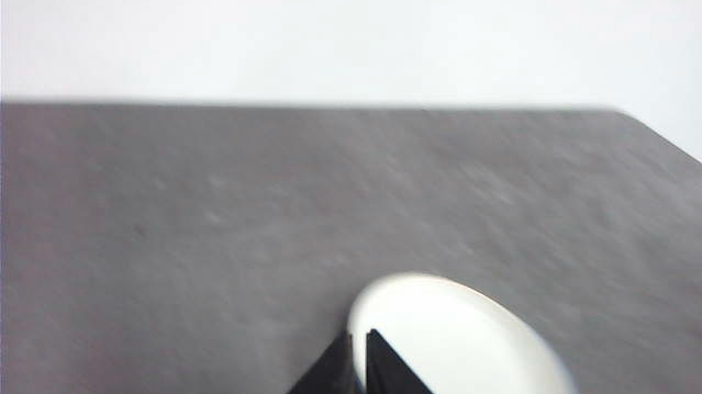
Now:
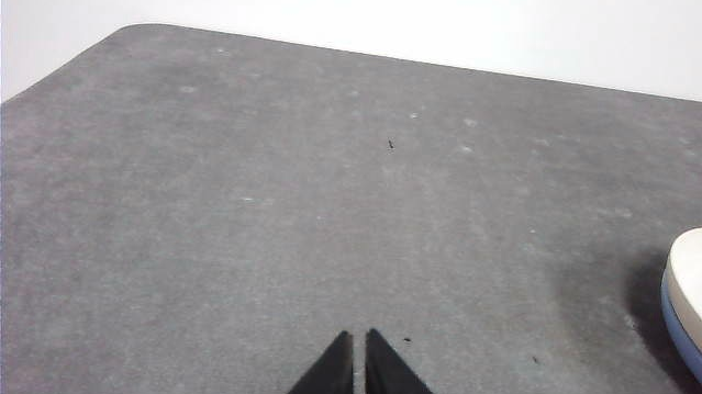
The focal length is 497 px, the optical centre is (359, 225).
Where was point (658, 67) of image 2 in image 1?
[373, 87]
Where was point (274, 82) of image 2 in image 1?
[2, 172]
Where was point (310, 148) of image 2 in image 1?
[55, 258]
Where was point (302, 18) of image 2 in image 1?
[22, 79]
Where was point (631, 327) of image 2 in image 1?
hidden
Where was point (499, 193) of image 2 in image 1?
[241, 264]
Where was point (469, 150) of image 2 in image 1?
[215, 219]
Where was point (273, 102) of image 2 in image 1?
[5, 202]
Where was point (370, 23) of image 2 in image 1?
[101, 76]
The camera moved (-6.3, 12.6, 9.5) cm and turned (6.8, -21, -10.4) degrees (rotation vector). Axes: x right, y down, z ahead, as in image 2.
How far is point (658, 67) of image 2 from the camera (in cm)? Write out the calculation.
Match in image 1: (373, 87)
Lens distortion: small
Corrected for the turn = (373, 87) rotated by (-6.8, 21, 10.4) degrees = (584, 162)
Parallax in y = 162 - 67 = 95 px
Pixels from centre = 162 - 225 = -63 px
Depth = (focal length * move down - pixels from centre * move ahead) / parallax = (497 * 12.6 - (-63) * 9.5) / 95 = (6262.2 - (-598.5)) / 95 = 6860.7 / 95 = 72.2 cm
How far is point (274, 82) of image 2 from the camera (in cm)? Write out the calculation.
Match in image 1: (2, 172)
Lens distortion: small
Corrected for the turn = (2, 172) rotated by (-6.8, 21, 10.4) degrees = (237, 197)
Parallax in y = 197 - 82 = 115 px
Pixels from centre = 197 - 225 = -28 px
Depth = (focal length * move down - pixels from centre * move ahead) / parallax = (497 * 12.6 - (-28) * 9.5) / 115 = (6262.2 - (-266)) / 115 = 6528.2 / 115 = 56.8 cm
